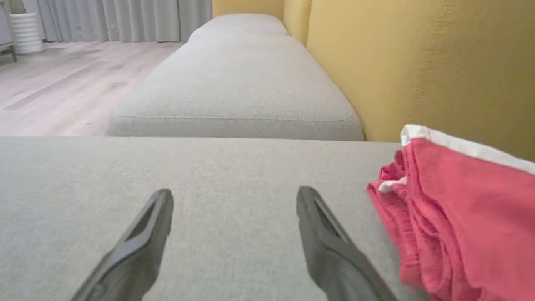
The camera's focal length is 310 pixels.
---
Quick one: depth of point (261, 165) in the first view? about 36.3 cm
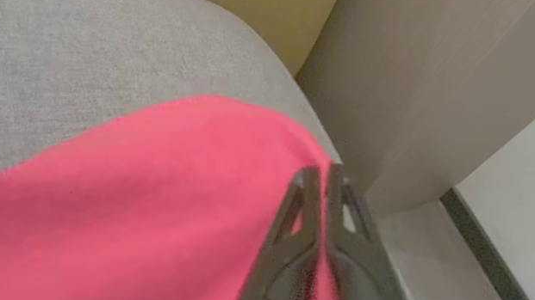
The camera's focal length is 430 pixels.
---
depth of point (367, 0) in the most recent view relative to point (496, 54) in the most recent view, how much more about 11.5 cm
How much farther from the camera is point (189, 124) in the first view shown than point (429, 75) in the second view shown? 18.5 cm
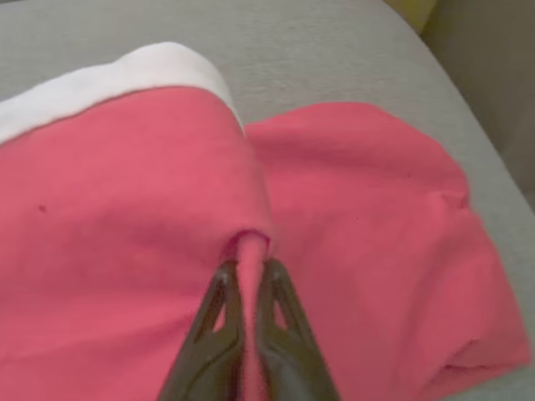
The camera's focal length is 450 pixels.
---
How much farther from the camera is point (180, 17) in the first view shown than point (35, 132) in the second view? 337.1 cm
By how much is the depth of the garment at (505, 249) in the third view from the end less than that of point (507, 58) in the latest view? 33.1 cm
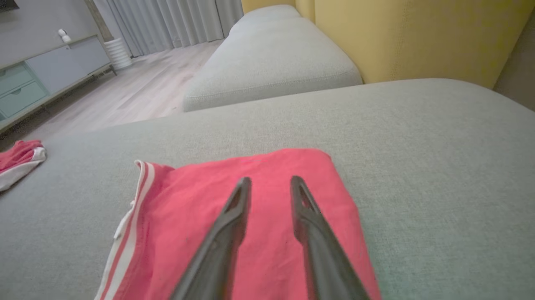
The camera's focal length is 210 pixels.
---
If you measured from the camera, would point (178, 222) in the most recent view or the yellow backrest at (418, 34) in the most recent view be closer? point (178, 222) in the most recent view
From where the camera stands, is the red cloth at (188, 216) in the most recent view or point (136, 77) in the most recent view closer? the red cloth at (188, 216) in the most recent view
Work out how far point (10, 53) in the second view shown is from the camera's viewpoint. about 22.6 cm
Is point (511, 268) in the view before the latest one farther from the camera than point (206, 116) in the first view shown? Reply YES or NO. NO
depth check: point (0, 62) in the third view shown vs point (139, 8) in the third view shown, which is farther point (139, 8) in the third view shown
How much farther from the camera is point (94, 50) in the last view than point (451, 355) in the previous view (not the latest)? 219.6 cm
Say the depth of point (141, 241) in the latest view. about 17.0 cm
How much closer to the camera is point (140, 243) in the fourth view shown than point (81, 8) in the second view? 10.1 cm
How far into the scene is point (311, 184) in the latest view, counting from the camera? about 18.0 cm
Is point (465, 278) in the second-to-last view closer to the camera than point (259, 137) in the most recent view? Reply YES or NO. YES
